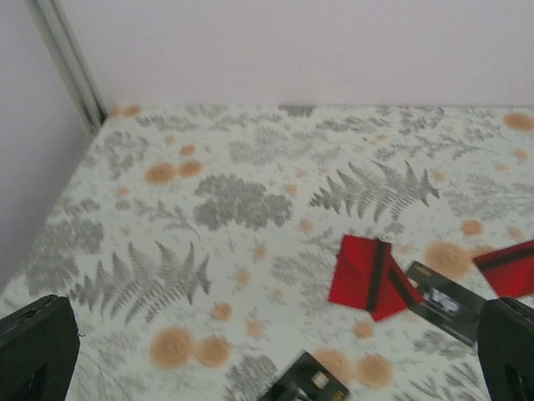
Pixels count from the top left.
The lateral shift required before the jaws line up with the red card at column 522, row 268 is twenty-five centimetres right.
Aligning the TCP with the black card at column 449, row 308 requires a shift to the right.
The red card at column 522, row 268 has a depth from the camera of forty-three centimetres.
